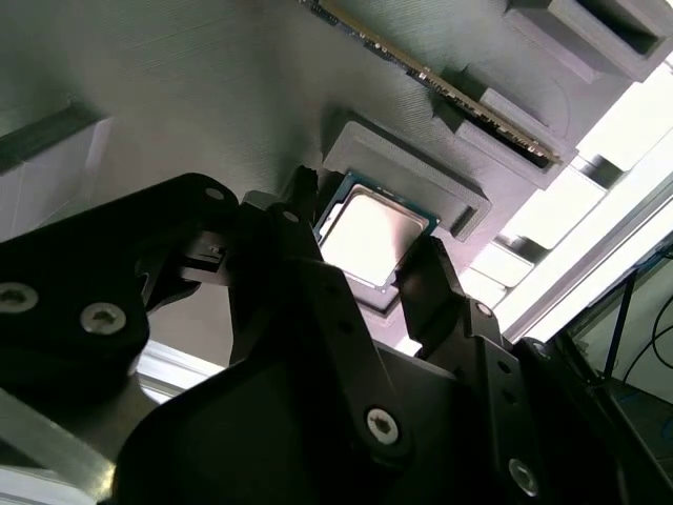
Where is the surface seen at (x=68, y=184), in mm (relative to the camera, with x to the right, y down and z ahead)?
(-89, -22, 137)

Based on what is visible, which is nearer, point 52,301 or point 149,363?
point 52,301

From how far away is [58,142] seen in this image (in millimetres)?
119

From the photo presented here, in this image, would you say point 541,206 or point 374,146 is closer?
point 374,146

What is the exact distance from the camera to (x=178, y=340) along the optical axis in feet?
0.635

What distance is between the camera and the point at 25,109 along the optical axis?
136 millimetres

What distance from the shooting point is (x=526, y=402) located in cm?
8.4

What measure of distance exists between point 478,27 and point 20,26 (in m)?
0.137

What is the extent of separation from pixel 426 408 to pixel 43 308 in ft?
0.222

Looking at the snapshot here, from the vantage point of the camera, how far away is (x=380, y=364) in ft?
0.246

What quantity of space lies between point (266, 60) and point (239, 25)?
12 mm

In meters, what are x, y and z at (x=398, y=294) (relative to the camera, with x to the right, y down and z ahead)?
(0.025, 0.018, 0.166)

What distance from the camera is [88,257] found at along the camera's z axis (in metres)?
0.076

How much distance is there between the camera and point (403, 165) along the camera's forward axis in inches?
5.37

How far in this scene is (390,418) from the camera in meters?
0.066

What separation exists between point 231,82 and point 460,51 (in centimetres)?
7.2

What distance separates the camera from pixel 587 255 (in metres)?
0.177

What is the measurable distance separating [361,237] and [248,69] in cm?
6.6

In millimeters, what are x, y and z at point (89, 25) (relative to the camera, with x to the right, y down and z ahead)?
(-73, -67, 123)

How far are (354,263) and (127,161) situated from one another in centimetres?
8.9

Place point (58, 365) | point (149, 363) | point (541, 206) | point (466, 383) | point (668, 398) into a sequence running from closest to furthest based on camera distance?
point (58, 365) → point (466, 383) → point (541, 206) → point (149, 363) → point (668, 398)

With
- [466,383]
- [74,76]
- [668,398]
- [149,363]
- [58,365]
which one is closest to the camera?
[58,365]

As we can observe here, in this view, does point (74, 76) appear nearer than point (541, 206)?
Yes
